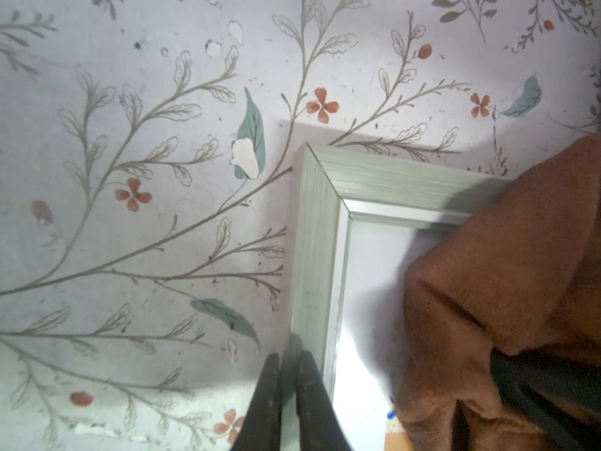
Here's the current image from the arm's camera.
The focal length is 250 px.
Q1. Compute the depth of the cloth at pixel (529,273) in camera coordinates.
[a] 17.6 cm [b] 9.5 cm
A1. [b]

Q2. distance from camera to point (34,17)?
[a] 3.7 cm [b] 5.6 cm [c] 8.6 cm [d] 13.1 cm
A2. [c]

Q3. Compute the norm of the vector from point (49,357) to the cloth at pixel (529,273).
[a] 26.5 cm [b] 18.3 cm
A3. [b]

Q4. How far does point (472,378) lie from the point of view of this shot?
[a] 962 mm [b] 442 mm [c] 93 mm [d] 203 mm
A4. [c]

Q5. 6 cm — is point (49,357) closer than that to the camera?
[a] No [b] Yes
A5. [a]

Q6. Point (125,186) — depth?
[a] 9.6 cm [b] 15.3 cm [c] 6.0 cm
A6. [a]

